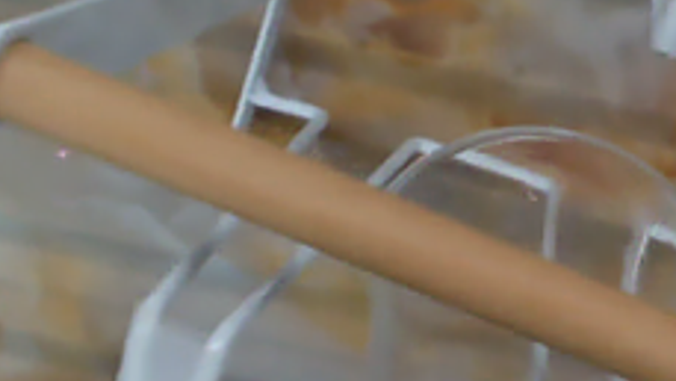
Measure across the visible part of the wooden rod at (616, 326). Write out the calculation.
Physical size ≈ 1.2 cm
Edges: (601, 365), (629, 297)
Size in pixels = √((629 - 601)² + (365 - 297)²) = 74 px
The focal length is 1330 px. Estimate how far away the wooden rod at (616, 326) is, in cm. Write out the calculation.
Distance = focal length · physical size / size in pixels = 1330 · 1.2 / 74 = 21.6 cm
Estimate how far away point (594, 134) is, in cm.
41.3
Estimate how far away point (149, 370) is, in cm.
26.7
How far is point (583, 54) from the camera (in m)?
0.406
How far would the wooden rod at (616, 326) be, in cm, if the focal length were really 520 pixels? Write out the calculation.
Distance = focal length · physical size / size in pixels = 520 · 1.2 / 74 = 8.4 cm
